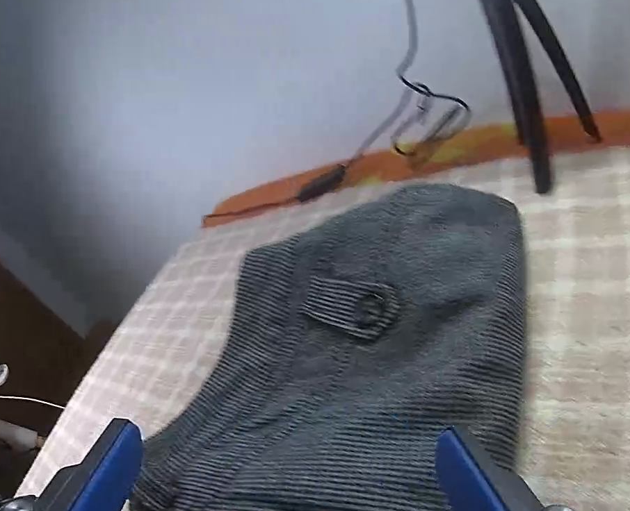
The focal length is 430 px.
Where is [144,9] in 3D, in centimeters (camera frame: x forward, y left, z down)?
(41.6, 18.9, -29.5)

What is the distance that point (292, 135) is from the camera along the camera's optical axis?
0.469m

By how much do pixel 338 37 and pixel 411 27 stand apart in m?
0.071

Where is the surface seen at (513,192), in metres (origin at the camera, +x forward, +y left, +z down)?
(0.280, -0.140, -0.047)

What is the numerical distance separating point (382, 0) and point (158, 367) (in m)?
0.362

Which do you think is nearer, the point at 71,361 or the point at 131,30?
the point at 131,30

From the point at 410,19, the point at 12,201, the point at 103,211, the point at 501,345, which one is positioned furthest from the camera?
the point at 12,201

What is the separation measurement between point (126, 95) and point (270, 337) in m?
0.459

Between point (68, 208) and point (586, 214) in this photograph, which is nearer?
point (586, 214)

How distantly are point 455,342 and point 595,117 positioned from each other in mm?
270

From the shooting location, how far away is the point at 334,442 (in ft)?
0.541

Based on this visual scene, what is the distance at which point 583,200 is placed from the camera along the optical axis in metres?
0.238

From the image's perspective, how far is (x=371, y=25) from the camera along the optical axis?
1.085 feet

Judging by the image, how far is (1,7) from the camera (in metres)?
0.496

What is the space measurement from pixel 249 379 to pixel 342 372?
0.226ft

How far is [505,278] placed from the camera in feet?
0.650

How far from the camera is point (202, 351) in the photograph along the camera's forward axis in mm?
323

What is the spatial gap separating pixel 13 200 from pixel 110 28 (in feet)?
2.878

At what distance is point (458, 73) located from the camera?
0.319 m

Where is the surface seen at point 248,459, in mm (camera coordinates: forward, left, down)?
(183, 30, 95)

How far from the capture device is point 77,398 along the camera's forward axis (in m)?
0.376

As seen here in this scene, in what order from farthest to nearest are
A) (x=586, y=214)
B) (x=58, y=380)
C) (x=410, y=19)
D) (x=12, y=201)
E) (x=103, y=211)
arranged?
(x=58, y=380) > (x=12, y=201) > (x=103, y=211) > (x=410, y=19) > (x=586, y=214)

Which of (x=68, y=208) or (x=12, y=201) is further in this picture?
(x=12, y=201)
